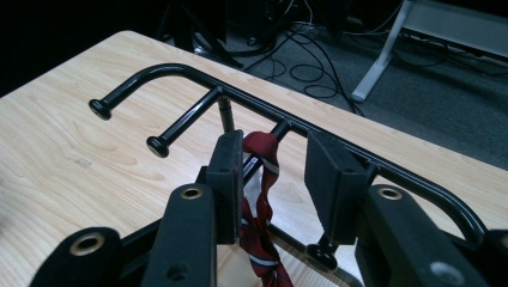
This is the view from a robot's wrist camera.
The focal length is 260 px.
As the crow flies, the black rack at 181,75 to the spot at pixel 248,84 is 0.293 meters.
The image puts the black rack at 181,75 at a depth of 0.160 meters.
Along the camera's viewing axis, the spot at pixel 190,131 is 0.380 meters out.
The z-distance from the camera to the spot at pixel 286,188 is 0.319 meters.
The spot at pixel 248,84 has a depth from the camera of 0.444 meters.
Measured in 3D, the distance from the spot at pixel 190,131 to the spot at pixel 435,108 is 1.379 meters.
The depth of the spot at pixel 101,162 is 0.346 meters.
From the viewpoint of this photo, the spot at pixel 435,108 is 1.304 meters away.
